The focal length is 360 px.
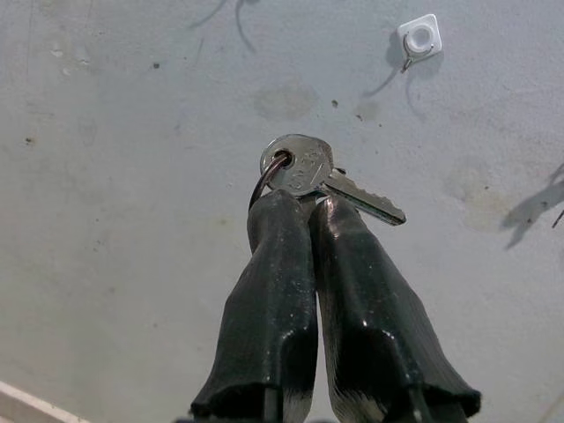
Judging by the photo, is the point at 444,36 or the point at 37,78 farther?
the point at 37,78

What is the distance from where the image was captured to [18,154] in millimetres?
554

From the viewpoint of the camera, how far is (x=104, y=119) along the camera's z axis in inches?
19.97

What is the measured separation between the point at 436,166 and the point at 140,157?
0.406 meters

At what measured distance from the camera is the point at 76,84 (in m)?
0.500

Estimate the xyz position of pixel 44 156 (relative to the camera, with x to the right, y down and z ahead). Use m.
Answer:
(-0.367, -0.075, 0.546)

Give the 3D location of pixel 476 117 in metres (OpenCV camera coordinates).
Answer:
(0.233, -0.105, 0.424)

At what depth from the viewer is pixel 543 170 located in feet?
1.404

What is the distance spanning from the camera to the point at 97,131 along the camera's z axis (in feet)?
1.691

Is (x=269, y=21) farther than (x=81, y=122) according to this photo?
No

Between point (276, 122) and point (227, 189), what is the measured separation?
0.115 metres

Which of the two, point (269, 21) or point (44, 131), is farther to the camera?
point (44, 131)

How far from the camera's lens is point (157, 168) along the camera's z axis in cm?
51.4

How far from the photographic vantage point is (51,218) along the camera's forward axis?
0.578m

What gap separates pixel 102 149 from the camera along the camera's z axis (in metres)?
0.522

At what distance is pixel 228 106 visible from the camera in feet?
1.542

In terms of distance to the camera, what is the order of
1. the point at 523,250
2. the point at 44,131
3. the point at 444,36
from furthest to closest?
the point at 44,131 > the point at 523,250 > the point at 444,36

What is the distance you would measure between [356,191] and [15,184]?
0.650 meters

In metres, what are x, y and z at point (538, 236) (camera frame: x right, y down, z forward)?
(0.327, 0.040, 0.450)

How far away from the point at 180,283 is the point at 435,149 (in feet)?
1.381

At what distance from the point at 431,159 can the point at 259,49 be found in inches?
10.07

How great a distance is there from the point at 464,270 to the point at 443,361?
47.4 cm

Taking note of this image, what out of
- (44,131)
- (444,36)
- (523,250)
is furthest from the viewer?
(44,131)
